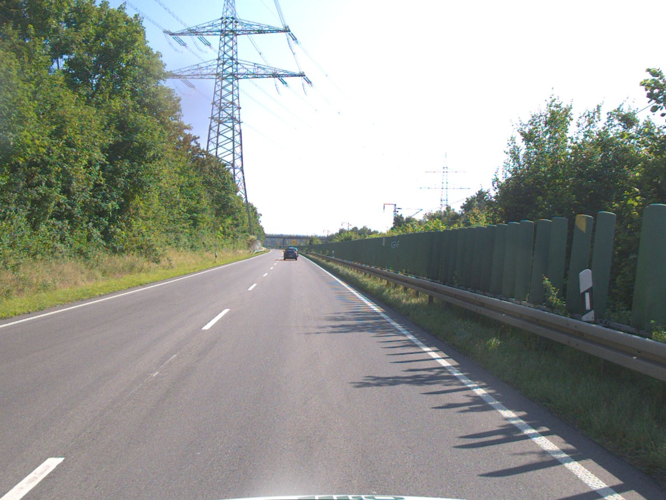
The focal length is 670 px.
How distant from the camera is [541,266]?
998 cm

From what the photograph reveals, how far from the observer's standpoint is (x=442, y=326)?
1277 centimetres

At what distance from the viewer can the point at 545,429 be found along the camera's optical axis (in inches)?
231

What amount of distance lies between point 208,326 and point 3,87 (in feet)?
43.0

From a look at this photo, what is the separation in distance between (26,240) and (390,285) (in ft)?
43.8

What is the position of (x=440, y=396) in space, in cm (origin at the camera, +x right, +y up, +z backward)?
(113, -147, -713)

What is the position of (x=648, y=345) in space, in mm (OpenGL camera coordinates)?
(2835, -815, -6120)

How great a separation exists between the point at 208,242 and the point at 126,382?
65.9m

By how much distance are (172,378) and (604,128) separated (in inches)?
468

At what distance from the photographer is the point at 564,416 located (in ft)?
21.3

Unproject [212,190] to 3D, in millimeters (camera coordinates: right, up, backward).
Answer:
(-12721, 5976, -70776)

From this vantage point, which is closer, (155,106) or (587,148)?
(587,148)

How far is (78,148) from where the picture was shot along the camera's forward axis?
2554 centimetres

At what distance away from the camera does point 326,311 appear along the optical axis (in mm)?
16568

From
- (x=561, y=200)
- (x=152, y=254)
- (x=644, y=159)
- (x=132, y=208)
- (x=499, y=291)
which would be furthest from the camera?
(x=152, y=254)

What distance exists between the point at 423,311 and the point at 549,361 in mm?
6529

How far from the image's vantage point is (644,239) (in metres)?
7.28

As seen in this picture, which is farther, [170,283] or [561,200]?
[170,283]

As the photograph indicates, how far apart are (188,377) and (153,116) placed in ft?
114

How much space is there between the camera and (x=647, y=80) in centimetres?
1091

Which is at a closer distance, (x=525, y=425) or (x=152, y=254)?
(x=525, y=425)

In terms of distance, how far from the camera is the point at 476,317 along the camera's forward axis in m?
13.5

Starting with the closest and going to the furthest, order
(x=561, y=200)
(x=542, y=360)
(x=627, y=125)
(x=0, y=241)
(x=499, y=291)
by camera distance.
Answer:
(x=542, y=360), (x=499, y=291), (x=627, y=125), (x=561, y=200), (x=0, y=241)
